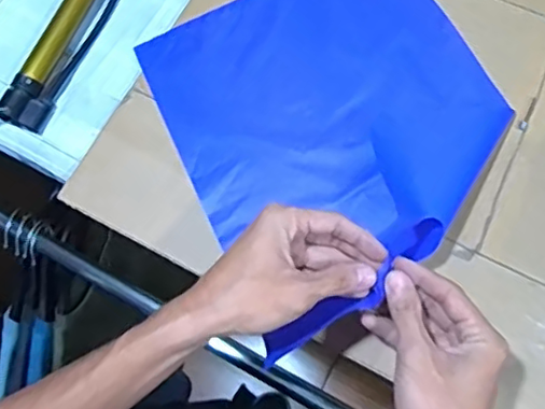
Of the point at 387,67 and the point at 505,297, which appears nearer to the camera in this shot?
the point at 505,297

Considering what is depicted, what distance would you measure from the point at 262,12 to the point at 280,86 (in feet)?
0.288

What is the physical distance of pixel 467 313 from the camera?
0.464m

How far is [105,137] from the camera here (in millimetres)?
614

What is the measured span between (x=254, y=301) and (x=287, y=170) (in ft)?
0.588

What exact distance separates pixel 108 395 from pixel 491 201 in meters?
0.355

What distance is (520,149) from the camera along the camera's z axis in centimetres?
58.8

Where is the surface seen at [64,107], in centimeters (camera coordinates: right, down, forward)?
(-20.8, -9.9, 63.1)

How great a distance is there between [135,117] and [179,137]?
0.154 ft

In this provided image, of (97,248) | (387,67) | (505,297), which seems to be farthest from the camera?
(97,248)

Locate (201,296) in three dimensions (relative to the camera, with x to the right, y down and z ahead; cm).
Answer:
(-4.8, 6.1, 45.2)

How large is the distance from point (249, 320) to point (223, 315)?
0.018 meters

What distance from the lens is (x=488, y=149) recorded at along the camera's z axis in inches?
22.19

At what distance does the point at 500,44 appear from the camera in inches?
24.02

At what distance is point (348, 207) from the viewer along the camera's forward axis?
57.8 cm

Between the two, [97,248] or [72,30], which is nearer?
[72,30]

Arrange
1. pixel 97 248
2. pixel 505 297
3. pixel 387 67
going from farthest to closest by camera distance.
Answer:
1. pixel 97 248
2. pixel 387 67
3. pixel 505 297

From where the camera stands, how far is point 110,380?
448 millimetres

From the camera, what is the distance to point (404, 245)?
54.7 cm

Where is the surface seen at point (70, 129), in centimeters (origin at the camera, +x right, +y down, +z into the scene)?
(-20.1, -7.6, 63.2)

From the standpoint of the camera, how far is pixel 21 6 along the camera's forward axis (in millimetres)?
661

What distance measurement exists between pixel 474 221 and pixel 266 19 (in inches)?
11.25
